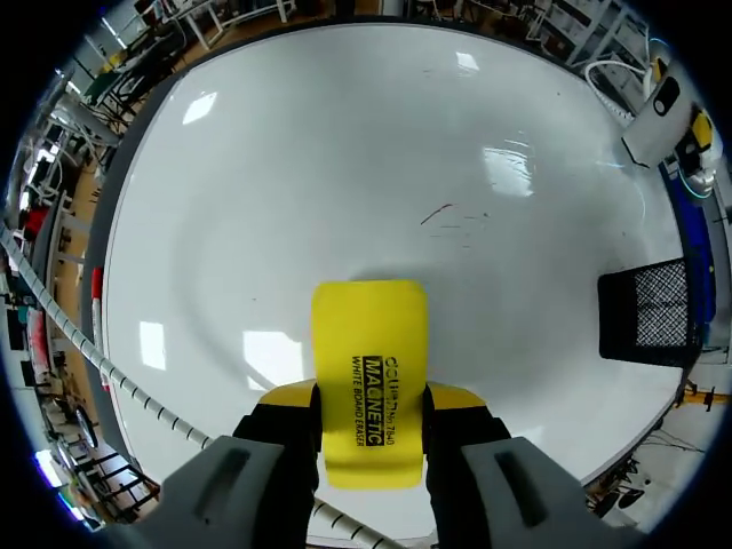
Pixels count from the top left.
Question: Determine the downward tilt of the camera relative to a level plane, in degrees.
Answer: 81 degrees.

